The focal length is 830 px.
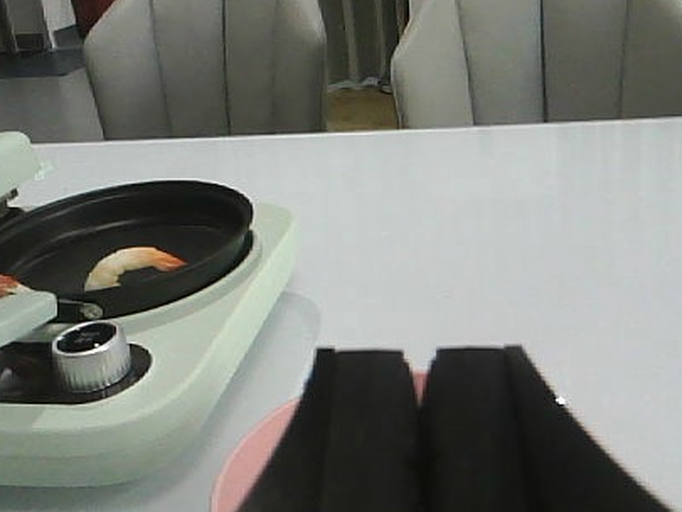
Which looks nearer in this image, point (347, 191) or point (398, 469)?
point (398, 469)

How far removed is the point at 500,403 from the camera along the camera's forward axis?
4.05 inches

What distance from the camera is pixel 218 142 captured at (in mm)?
968

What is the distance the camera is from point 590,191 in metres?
0.72

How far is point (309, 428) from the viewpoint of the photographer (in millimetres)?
98

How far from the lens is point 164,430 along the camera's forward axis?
1.280 ft

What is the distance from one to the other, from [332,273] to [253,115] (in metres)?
1.10

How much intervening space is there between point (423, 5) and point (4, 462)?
1030mm

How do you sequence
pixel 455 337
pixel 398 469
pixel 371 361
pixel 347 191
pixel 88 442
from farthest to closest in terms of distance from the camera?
1. pixel 347 191
2. pixel 455 337
3. pixel 88 442
4. pixel 371 361
5. pixel 398 469

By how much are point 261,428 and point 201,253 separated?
0.20 m

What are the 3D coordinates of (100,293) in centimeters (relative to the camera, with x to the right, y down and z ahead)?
(-12.6, 1.9, 45.2)

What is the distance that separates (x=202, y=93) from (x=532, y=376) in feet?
5.41

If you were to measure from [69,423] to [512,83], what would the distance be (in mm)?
1054

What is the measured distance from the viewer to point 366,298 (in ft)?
1.91

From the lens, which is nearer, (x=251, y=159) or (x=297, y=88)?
(x=251, y=159)

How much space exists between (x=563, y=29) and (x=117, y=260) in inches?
38.55

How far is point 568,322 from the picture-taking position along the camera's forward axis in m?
0.53

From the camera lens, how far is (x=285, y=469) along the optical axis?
0.09 meters

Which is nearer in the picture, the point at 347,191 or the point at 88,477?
the point at 88,477

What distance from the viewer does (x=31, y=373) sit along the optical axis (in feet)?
1.38

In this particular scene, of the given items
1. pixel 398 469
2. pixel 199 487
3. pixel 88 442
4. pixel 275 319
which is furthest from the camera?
pixel 275 319

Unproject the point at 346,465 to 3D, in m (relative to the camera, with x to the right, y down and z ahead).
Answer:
(0.001, 0.022, 0.090)

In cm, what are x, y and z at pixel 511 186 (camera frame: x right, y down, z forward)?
(15.5, -6.3, 74.7)
